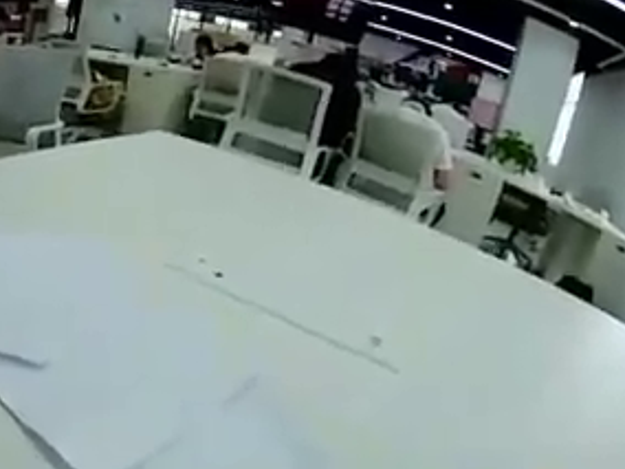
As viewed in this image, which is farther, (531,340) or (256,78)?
(256,78)

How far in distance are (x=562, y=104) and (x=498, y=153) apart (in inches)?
98.54

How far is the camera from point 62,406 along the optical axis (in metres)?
0.278

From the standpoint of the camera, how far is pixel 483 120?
530.1 cm

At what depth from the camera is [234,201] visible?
0.799 meters

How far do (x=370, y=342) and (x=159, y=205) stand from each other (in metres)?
0.383

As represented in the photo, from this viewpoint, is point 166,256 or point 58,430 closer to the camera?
point 58,430

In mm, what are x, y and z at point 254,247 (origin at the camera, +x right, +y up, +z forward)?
(-81, -18, 639)

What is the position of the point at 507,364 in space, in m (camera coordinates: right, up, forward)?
(0.260, -0.158, 0.550)

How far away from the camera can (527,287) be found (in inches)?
34.38

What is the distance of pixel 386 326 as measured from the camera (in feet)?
1.775

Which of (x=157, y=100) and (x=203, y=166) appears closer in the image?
(x=203, y=166)

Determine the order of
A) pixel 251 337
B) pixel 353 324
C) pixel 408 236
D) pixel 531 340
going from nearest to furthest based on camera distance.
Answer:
pixel 251 337 → pixel 353 324 → pixel 531 340 → pixel 408 236

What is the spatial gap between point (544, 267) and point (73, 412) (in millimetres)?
3816

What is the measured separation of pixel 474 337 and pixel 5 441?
0.551 metres

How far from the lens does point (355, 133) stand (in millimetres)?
2511

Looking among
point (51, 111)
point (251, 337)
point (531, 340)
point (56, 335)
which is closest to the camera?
point (56, 335)

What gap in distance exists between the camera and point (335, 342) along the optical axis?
0.478 meters

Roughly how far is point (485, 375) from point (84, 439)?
44.0cm

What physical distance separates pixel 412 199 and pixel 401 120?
0.419 meters

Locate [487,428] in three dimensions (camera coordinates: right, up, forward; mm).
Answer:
(184, -185, 414)

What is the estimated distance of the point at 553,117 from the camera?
5055 millimetres

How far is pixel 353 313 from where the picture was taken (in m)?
0.548
